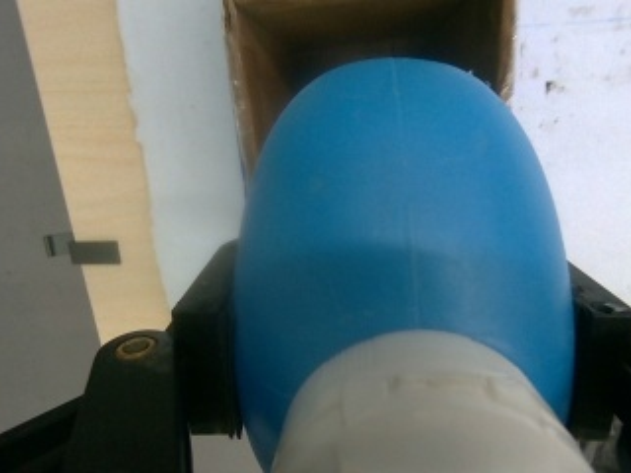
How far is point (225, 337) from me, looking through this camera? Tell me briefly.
The camera is 7.6 cm from point (225, 337).
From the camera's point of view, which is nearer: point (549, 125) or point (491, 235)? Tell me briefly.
Point (491, 235) is closest.
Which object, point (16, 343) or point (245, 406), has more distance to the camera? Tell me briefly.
Point (16, 343), I'd say.
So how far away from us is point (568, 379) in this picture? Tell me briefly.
The depth is 7.3 cm.
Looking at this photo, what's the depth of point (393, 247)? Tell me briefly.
I'd say 6.7 cm.
